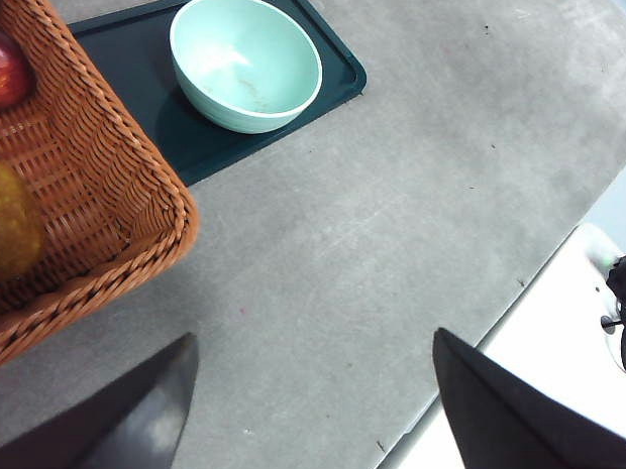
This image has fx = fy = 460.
distance from camera to pixel (389,63) in inches?

20.0

I need to know which is nearer the camera, the wicker basket near (77,192) or pixel (441,219).

wicker basket near (77,192)

How far away does pixel (98,219) sit from the point where this was shot in inches?

12.5

Compute the norm of the vector from pixel (441,219) to the wicker basket near (77,192). (Unit: inches)

12.4

Check: pixel (567,179) nearer than 50 in to camera? Answer yes or no.

Yes

